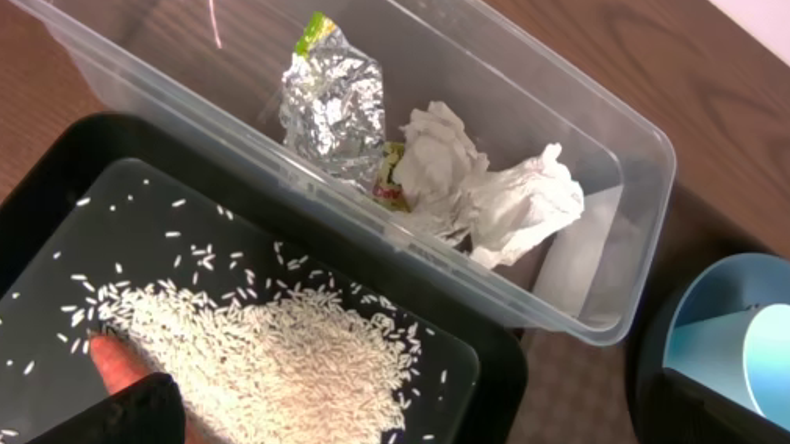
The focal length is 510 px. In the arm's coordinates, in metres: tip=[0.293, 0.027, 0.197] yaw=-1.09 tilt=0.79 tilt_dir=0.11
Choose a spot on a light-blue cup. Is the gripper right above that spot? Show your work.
Light-blue cup: at (770, 380)
Where the gripper would land: (278, 372)
Error right in the image ≈ 0.293 m
Error up in the image ≈ -0.005 m
Image right, in the arm's axes = (cos(yaw), sin(yaw)) = (cos(-1.09), sin(-1.09)) = (0.462, -0.887)
Image up, in the arm's axes = (-sin(yaw), cos(yaw)) = (0.887, 0.462)
Move = error right × image right + error up × image up = 0.293 × (0.462, -0.887) + (-0.005) × (0.887, 0.462) = (0.131, -0.262) m
Target = tip + move = (0.293, 0.027) + (0.131, -0.262) = (0.424, -0.235) m
Length of the move = √(0.131² + (-0.262)²) = 0.293 m
Lined up (within 0.02 m)? 0.293 ≥ 0.02, so no
